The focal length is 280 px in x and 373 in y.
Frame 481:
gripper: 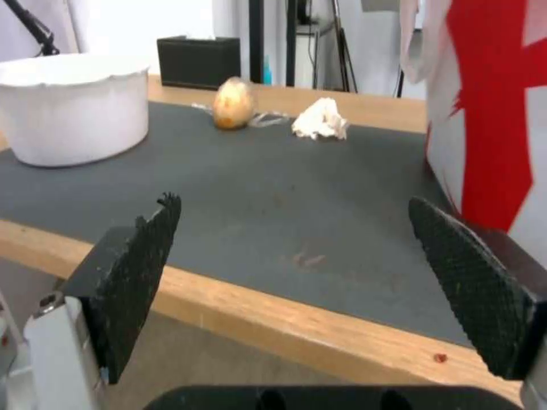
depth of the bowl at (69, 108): 362mm.
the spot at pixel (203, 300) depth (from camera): 237mm.
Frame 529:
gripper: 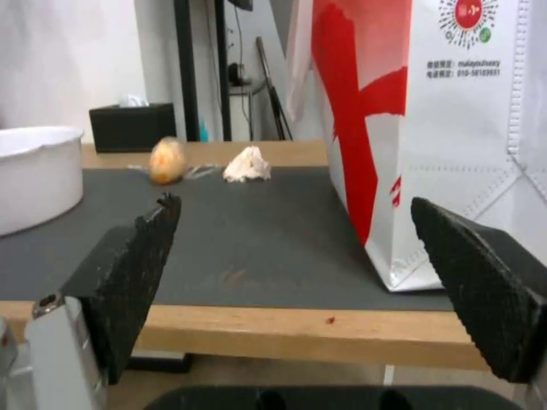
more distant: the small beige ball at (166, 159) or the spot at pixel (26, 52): The spot at pixel (26, 52).
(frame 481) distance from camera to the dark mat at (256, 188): 364mm.
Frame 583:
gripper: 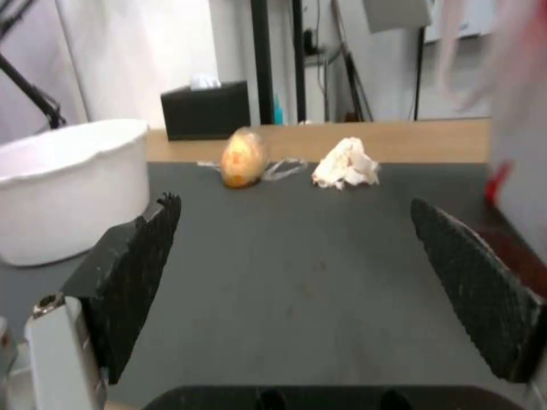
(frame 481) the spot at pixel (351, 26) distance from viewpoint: 2702mm.
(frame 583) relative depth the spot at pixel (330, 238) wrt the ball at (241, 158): -122mm.
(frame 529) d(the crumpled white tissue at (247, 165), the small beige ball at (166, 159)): 162mm.
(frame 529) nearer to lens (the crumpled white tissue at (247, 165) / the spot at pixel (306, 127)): The crumpled white tissue at (247, 165).
